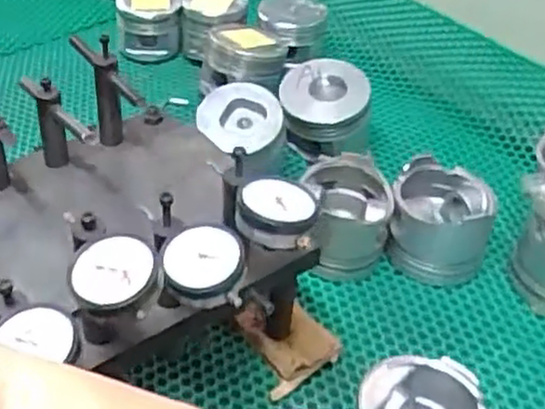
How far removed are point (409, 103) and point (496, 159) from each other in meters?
0.137

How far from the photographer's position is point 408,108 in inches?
39.42

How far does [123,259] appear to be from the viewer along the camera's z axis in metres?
0.446

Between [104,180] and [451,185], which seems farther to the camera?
[451,185]

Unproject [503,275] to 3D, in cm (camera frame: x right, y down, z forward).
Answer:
(22.6, 6.6, 77.7)

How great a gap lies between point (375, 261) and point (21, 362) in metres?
0.491

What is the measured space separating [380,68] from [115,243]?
658mm

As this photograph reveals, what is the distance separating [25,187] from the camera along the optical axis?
0.641m

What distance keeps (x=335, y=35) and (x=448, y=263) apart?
0.422 metres

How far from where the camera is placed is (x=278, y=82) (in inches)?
36.79

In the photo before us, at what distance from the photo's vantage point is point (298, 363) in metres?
0.661

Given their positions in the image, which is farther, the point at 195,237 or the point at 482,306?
the point at 482,306

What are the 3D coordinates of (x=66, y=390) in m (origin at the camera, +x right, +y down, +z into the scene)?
(-0.093, 0.083, 0.319)

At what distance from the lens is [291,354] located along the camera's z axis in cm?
66.9

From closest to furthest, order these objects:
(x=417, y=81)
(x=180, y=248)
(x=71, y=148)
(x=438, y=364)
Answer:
(x=180, y=248) < (x=438, y=364) < (x=71, y=148) < (x=417, y=81)

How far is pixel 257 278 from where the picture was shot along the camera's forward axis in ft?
1.915

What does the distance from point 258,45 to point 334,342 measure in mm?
433

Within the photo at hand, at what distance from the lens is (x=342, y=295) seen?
745mm

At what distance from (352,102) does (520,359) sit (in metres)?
0.319

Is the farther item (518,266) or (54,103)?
(518,266)

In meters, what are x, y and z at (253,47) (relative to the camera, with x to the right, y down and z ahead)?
(-0.026, -0.208, 0.927)

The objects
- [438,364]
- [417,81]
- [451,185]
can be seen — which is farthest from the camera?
[417,81]

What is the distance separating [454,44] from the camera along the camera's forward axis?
3.203 feet
